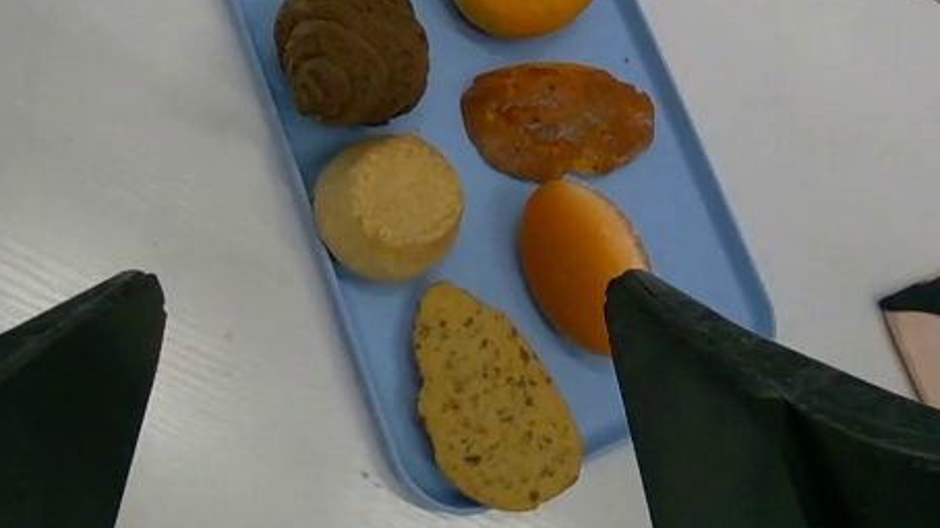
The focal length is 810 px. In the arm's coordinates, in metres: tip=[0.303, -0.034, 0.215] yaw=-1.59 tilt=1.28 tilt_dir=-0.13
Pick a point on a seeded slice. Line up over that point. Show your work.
Seeded slice: at (493, 400)
Going straight down, the gripper lands at: (231, 411)
Offset right in the picture: about 0.106 m
Offset up in the picture: about 0.005 m
Picture right, in the arm's axes = (cos(yaw), sin(yaw)) = (cos(-1.59), sin(-1.59)) = (-0.019, -1.000)
Picture up, in the arm's axes = (-sin(yaw), cos(yaw)) = (1.000, -0.019)
Move = offset right * picture right + offset up * picture up = 0.106 * (-0.019, -1.000) + 0.005 * (1.000, -0.019) = (0.003, -0.106) m
New position = tip + move = (0.303, -0.034) + (0.003, -0.106) = (0.306, -0.140) m
Length of the move = sqrt(0.003^2 + (-0.106)^2) = 0.106 m
Lined up already (within 0.02 m)? 0.106 >= 0.02, so no
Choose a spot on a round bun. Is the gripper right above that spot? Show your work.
Round bun: at (388, 206)
Going straight down, the gripper lands at: (231, 411)
Offset right in the picture: about 0.052 m
Offset up in the picture: about 0.080 m
Picture right, in the arm's axes = (cos(yaw), sin(yaw)) = (cos(-1.59), sin(-1.59)) = (-0.019, -1.000)
Picture up, in the arm's axes = (-sin(yaw), cos(yaw)) = (1.000, -0.019)
Move = offset right * picture right + offset up * picture up = 0.052 * (-0.019, -1.000) + 0.080 * (1.000, -0.019) = (0.079, -0.054) m
New position = tip + move = (0.303, -0.034) + (0.079, -0.054) = (0.382, -0.088) m
Length of the move = sqrt(0.079^2 + (-0.054)^2) = 0.096 m
Lined up (within 0.02 m)? 0.096 >= 0.02, so no
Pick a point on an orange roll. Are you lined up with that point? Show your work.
Orange roll: at (580, 259)
Going straight down, the gripper lands at: (231, 411)
Offset right in the picture: about 0.141 m
Offset up in the picture: about 0.065 m
Picture right, in the arm's axes = (cos(yaw), sin(yaw)) = (cos(-1.59), sin(-1.59)) = (-0.019, -1.000)
Picture up, in the arm's axes = (-sin(yaw), cos(yaw)) = (1.000, -0.019)
Move = offset right * picture right + offset up * picture up = 0.141 * (-0.019, -1.000) + 0.065 * (1.000, -0.019) = (0.062, -0.142) m
New position = tip + move = (0.303, -0.034) + (0.062, -0.142) = (0.365, -0.176) m
Length of the move = sqrt(0.062^2 + (-0.142)^2) = 0.155 m
Lined up (within 0.02 m)? 0.155 >= 0.02, so no
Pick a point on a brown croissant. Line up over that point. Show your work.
Brown croissant: at (348, 42)
Going straight down, the gripper lands at: (231, 411)
Offset right in the picture: about 0.027 m
Offset up in the picture: about 0.138 m
Picture right, in the arm's axes = (cos(yaw), sin(yaw)) = (cos(-1.59), sin(-1.59)) = (-0.019, -1.000)
Picture up, in the arm's axes = (-sin(yaw), cos(yaw)) = (1.000, -0.019)
Move = offset right * picture right + offset up * picture up = 0.027 * (-0.019, -1.000) + 0.138 * (1.000, -0.019) = (0.137, -0.030) m
New position = tip + move = (0.303, -0.034) + (0.137, -0.030) = (0.440, -0.064) m
Length of the move = sqrt(0.137^2 + (-0.030)^2) = 0.140 m
Lined up already (within 0.02 m)? 0.140 >= 0.02, so no
